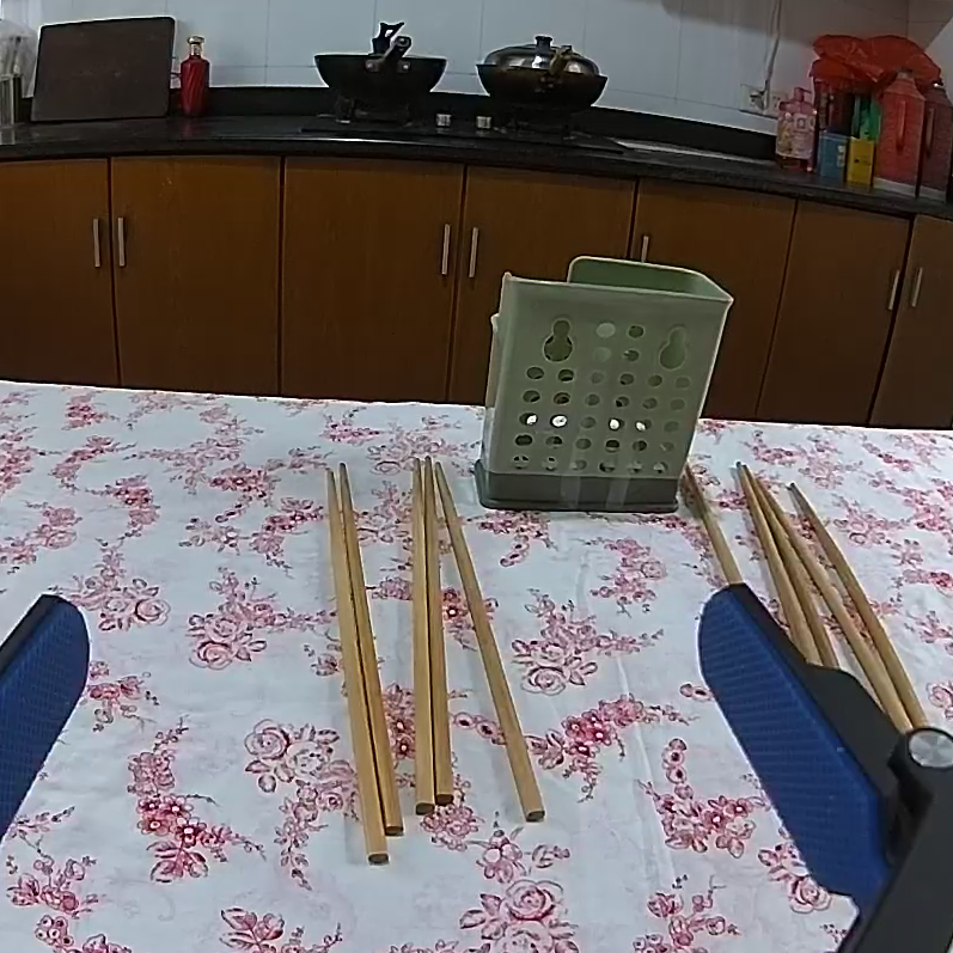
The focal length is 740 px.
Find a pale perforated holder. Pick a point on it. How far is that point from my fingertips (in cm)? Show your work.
Where the fingertips would meet: at (393, 578), depth: about 13.1 cm
Pale perforated holder: at (606, 356), depth: about 40.0 cm
Forward = object depth - fingertip depth = 40.0 - 13.1 = 26.9 cm
Right of the fingertips: about 11.8 cm
Down from the fingertips: about -5.1 cm
Total distance = sqrt(forward^2 + right^2 + down^2) = sqrt(26.9^2 + 11.8^2 + (-5.1)^2) = 29.8 cm
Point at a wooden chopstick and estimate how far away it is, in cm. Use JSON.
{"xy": [334, 507], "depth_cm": 42.3}
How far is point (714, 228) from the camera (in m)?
1.529
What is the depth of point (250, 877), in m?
0.204
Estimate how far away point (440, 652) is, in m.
0.316
